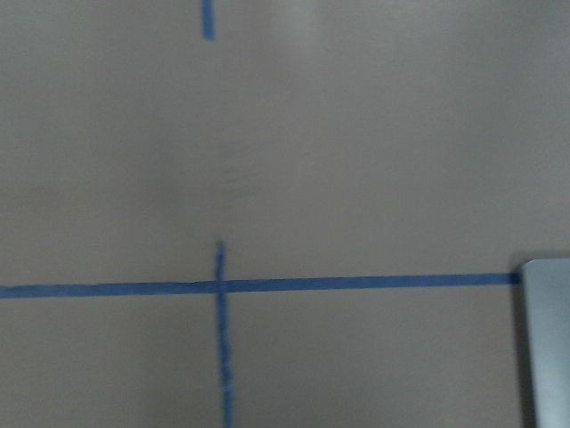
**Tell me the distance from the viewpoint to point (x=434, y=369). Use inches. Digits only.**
13.8

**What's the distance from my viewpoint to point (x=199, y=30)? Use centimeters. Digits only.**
35.3

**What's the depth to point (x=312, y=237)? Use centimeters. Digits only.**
35.1

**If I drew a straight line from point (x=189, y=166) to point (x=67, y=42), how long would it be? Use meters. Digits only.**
0.145

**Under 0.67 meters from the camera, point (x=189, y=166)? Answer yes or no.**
Yes

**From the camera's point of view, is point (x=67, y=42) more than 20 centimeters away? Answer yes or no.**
Yes

